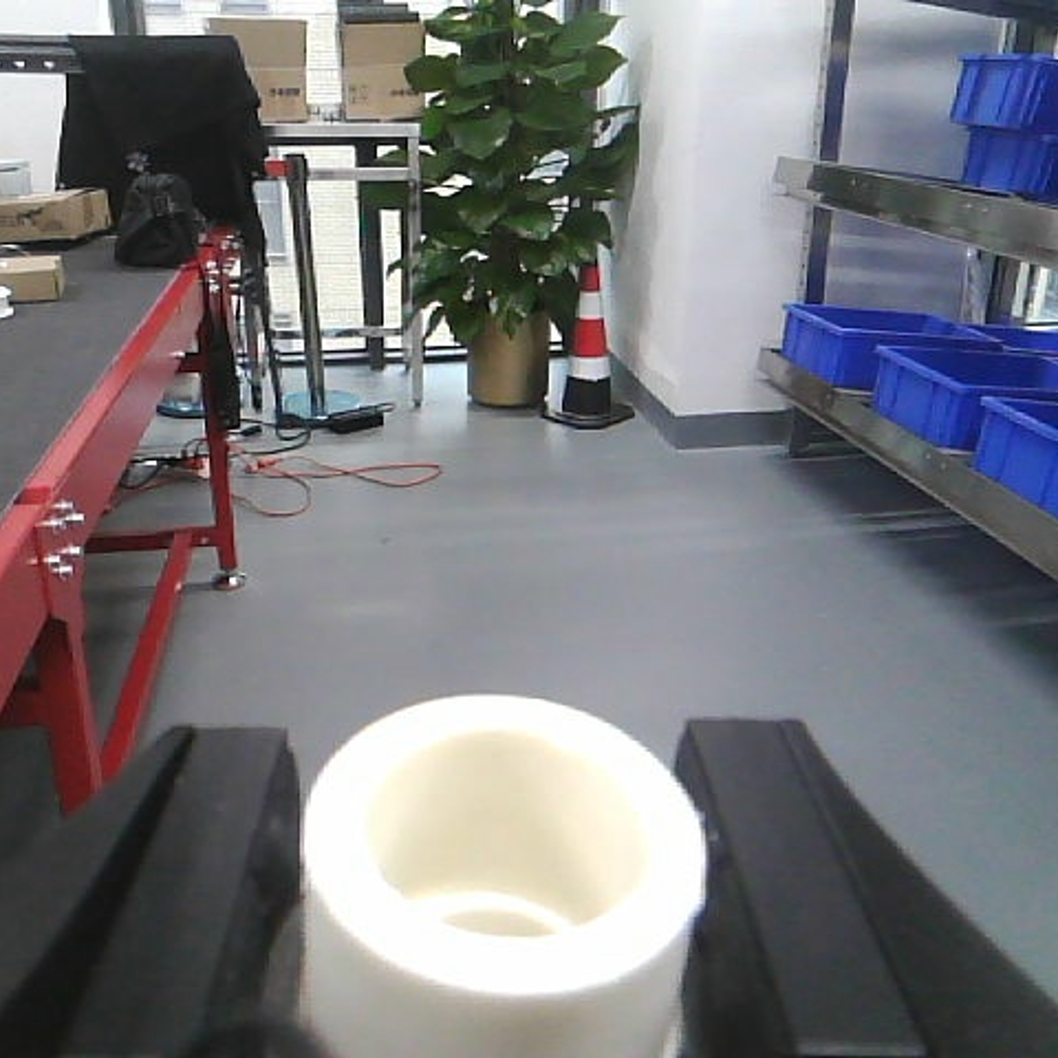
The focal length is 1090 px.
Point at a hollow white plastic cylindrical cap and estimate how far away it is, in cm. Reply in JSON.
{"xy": [503, 847], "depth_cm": 10.7}
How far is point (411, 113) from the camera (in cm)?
338.6
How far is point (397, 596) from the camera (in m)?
2.419
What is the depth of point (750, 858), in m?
0.091
